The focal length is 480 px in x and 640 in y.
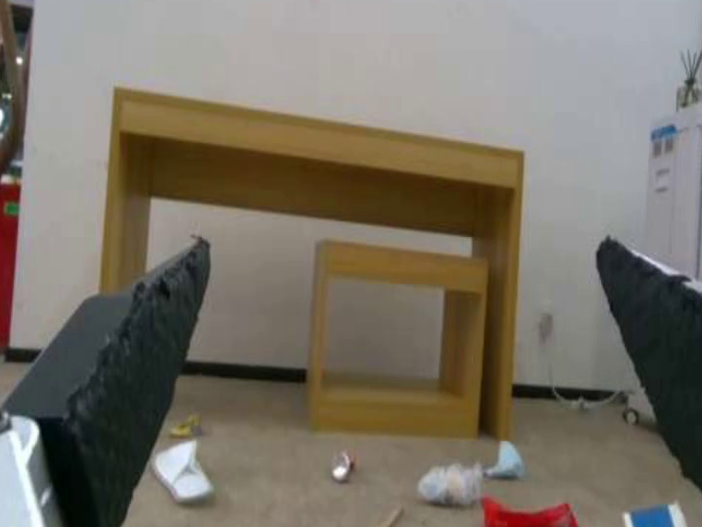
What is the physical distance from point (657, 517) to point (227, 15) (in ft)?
6.782

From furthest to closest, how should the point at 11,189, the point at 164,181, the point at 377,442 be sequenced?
the point at 11,189, the point at 164,181, the point at 377,442

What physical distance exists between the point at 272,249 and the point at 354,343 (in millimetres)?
493

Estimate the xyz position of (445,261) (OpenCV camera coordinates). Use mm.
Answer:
(327, -6, 1617)

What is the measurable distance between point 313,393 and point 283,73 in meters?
1.147

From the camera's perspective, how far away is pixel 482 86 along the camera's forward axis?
2264 millimetres

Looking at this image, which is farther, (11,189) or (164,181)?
(11,189)

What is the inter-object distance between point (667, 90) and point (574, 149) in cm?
60.8

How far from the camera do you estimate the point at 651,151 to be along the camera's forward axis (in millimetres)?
1988

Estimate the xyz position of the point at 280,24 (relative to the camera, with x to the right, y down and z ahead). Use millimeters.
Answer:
(-320, -811, 2136)

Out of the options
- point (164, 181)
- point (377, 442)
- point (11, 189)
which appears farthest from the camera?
point (11, 189)

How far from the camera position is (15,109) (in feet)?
7.153

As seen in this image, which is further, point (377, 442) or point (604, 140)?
point (604, 140)

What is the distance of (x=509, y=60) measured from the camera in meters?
2.284

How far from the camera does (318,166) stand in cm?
181.2

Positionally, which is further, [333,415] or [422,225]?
[422,225]

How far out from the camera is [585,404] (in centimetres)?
218.9

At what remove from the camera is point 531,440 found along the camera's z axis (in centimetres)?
167.6

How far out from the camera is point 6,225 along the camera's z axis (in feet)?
6.814

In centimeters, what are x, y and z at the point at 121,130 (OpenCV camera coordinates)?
(-69.4, -30.2, 143.9)

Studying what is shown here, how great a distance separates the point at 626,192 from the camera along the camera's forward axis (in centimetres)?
237.6

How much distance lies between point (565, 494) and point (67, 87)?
2194 mm

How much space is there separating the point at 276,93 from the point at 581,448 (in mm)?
1651
